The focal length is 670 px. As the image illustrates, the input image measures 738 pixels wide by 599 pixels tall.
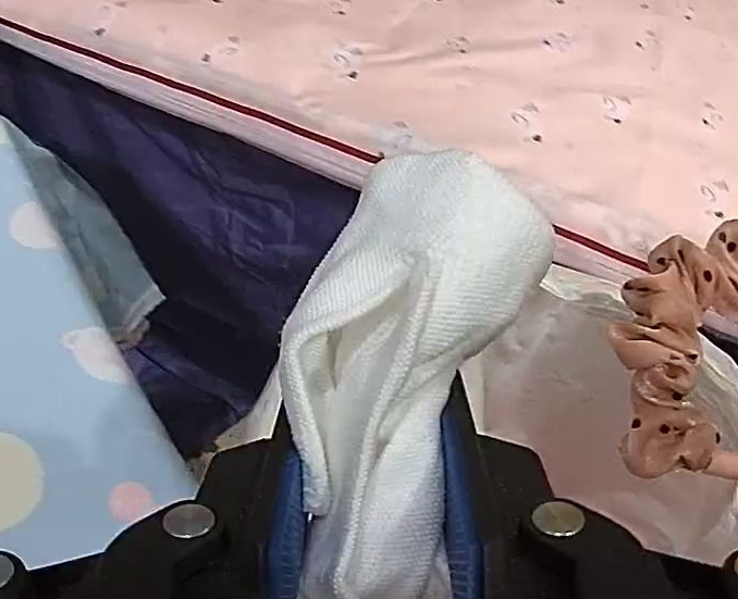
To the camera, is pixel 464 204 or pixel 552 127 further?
pixel 552 127

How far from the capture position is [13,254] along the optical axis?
1.166 ft

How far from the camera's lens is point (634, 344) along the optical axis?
14.4 centimetres

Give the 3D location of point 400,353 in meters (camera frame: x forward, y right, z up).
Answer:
(0.111, 0.005, -0.009)

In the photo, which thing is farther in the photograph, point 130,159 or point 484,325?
point 130,159

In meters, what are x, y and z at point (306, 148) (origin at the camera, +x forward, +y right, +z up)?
(0.396, -0.038, 0.091)

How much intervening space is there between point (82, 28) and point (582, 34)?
386mm

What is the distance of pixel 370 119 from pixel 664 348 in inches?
10.95

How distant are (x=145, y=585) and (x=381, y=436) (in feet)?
0.162

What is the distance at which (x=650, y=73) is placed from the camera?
1.464ft

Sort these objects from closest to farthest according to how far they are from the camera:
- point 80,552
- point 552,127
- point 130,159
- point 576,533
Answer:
point 576,533 < point 80,552 < point 552,127 < point 130,159

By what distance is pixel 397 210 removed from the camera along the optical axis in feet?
0.388

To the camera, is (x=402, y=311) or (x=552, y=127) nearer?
(x=402, y=311)

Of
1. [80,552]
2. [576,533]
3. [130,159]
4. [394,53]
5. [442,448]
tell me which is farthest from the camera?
[130,159]

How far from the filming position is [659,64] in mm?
453

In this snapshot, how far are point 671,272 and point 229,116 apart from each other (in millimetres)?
326

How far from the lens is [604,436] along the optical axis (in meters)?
0.399

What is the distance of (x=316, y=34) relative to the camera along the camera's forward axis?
17.36 inches

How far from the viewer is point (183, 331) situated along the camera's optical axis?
970 millimetres

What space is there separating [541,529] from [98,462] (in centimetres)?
25.7

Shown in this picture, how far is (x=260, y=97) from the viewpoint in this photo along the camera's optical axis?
398 mm

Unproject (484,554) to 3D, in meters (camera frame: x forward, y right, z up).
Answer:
(0.077, 0.014, -0.031)

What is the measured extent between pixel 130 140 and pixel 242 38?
1.238 feet
